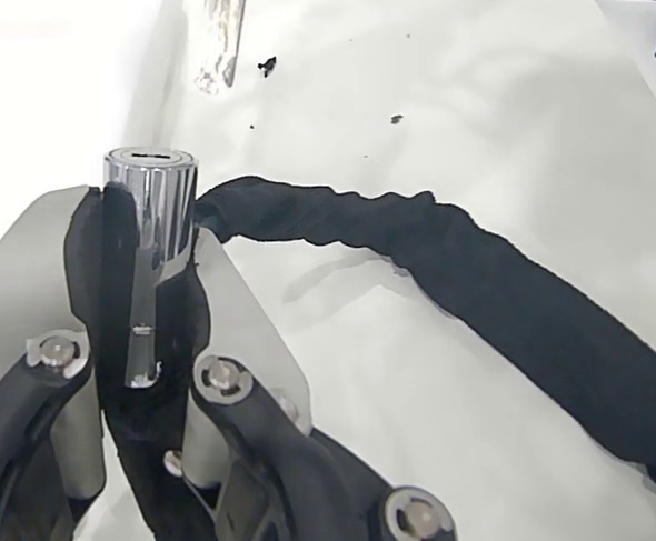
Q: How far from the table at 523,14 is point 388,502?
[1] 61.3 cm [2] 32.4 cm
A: 2
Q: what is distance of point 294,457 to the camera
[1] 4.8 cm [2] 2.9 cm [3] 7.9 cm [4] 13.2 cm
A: 3
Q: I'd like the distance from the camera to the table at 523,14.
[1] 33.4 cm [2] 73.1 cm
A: 1
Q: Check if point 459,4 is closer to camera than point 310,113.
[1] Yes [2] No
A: 2
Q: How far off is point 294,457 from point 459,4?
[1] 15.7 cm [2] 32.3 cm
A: 2
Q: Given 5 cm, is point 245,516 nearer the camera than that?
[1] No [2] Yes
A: 1
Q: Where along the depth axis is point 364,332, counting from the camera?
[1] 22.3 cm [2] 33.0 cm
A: 1
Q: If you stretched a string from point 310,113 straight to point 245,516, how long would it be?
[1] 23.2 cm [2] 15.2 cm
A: 1
